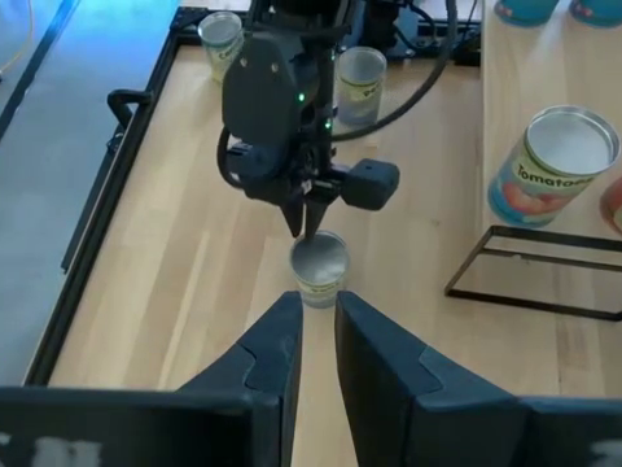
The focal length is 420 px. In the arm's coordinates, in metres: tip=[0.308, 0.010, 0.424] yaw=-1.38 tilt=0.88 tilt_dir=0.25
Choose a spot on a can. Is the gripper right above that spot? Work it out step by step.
Can: at (565, 149)
Spot straight below the gripper: (315, 443)
Gap right in the image ≈ 0.211 m
Gap up in the image ≈ 0.190 m
Image right, in the arm's axes = (cos(yaw), sin(yaw)) = (cos(-1.38), sin(-1.38)) = (0.190, -0.982)
Image up, in the arm's axes = (-sin(yaw), cos(yaw)) = (0.982, 0.190)
Move = gap right · image right + gap up · image up = 0.211 · (0.190, -0.982) + 0.190 · (0.982, 0.190) = (0.227, -0.171) m
Goal = tip + move = (0.308, 0.010) + (0.227, -0.171) = (0.535, -0.161) m
Distance to move = √(0.227² + (-0.171)²) = 0.284 m
Lined up (within 0.02 m)? 0.284 ≥ 0.02, so no
